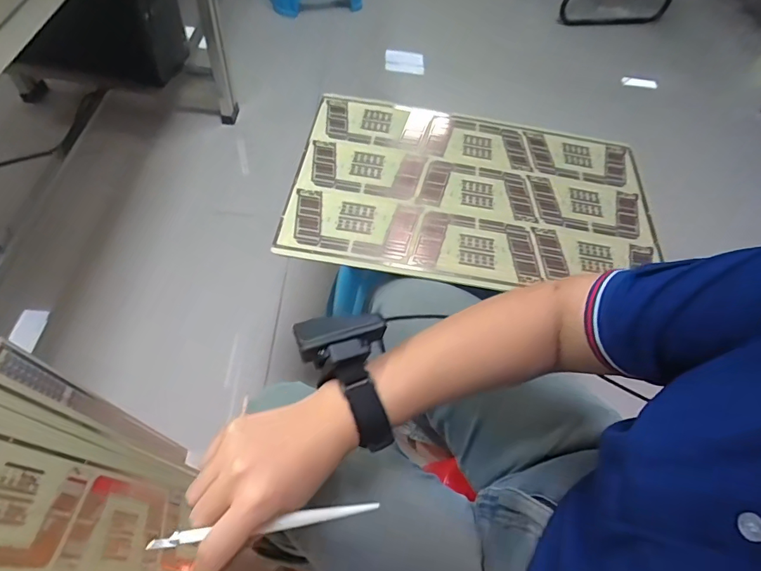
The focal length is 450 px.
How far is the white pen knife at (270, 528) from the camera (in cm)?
30.7
